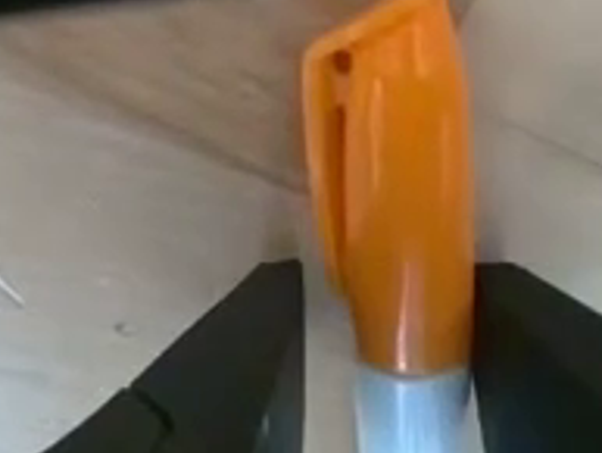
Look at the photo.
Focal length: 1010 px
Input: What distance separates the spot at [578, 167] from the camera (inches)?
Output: Roughly 3.5 inches from the viewpoint.
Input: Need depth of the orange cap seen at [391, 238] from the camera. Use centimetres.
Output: 8.9 centimetres.
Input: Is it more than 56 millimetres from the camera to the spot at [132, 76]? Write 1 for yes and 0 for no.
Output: 1
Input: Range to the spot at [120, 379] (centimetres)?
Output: 9.6 centimetres from the camera.
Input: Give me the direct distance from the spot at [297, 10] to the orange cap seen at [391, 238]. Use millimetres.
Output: Just about 21 millimetres.
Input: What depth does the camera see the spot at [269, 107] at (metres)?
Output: About 0.088 metres from the camera.
